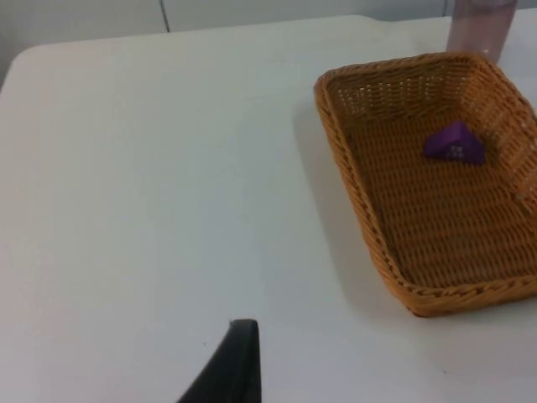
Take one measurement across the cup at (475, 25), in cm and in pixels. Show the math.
True span ≈ 6.4 cm
Edges: (452, 20), (507, 32)
Span in pixels = √((507 - 452)² + (32 - 20)²) = 56 px
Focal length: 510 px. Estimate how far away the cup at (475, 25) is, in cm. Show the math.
Depth = focal length × true span / span in pixels = 510 × 6.4 / 56 = 58.3 cm
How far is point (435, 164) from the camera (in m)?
0.55
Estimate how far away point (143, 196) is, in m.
0.55
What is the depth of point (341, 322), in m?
0.44
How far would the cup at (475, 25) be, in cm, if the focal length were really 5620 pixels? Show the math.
Depth = focal length × true span / span in pixels = 5620 × 6.4 / 56 = 642.3 cm
